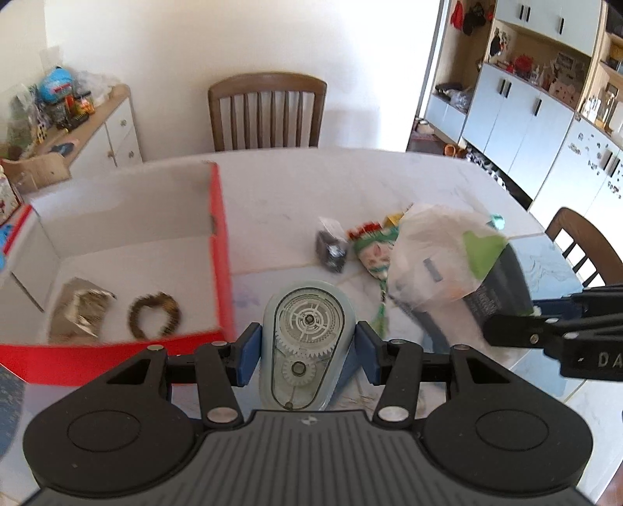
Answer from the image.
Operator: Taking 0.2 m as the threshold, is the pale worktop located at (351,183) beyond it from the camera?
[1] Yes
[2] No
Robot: 1
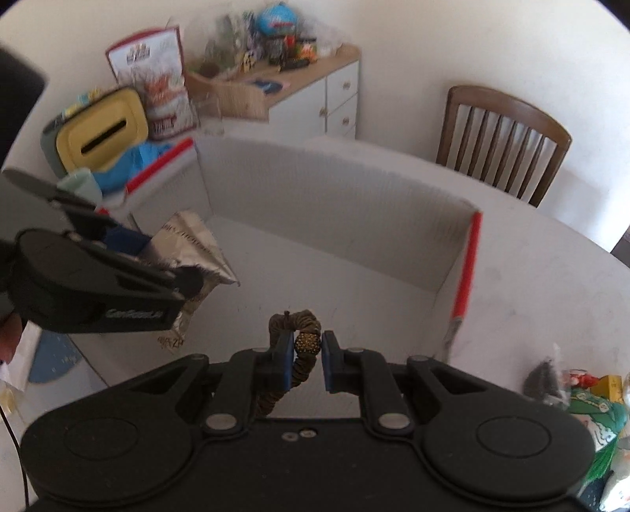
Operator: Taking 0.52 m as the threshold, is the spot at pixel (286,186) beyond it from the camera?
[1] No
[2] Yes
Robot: 1
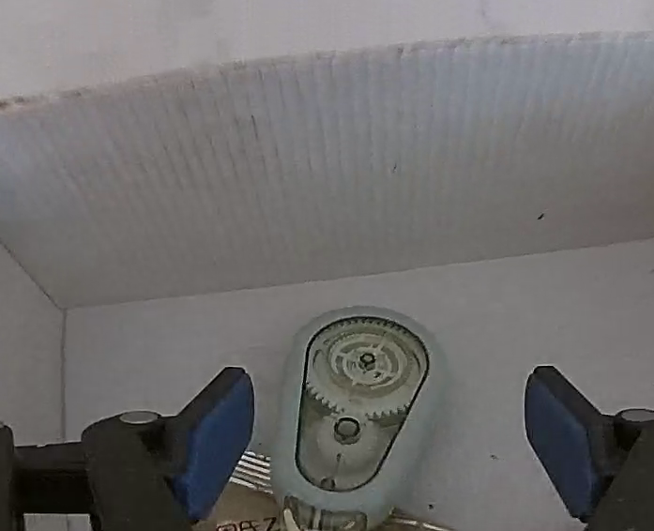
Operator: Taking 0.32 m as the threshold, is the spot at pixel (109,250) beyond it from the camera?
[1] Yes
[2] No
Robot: 2
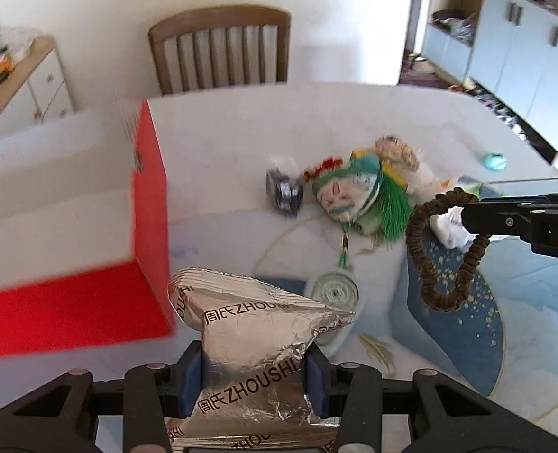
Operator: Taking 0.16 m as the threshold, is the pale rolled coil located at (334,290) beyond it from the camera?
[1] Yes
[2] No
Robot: 1
